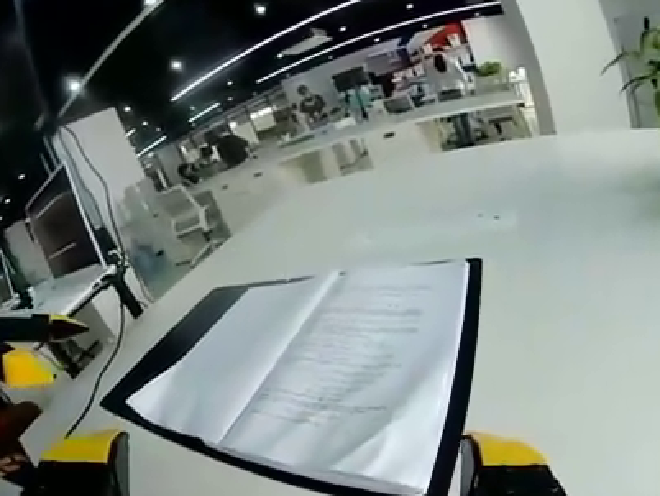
Input: Verify: the spot at (388, 84) has smaller depth from the camera than the spot at (347, 87). True or false?
Output: true
Input: Guess how far the spot at (156, 270) is from the lens. Answer in m. Use a full sentence.
Output: The spot at (156, 270) sits 3.66 metres from the camera.
Input: The spot at (294, 66) is how far from the camera? Answer in m. Use a full sentence.
Output: The depth at the spot at (294, 66) is 5.14 metres.
Input: please estimate depth for the spot at (197, 255)
Answer in m. Use a full sentence.
Output: In camera coordinates, the spot at (197, 255) has a depth of 3.43 metres.
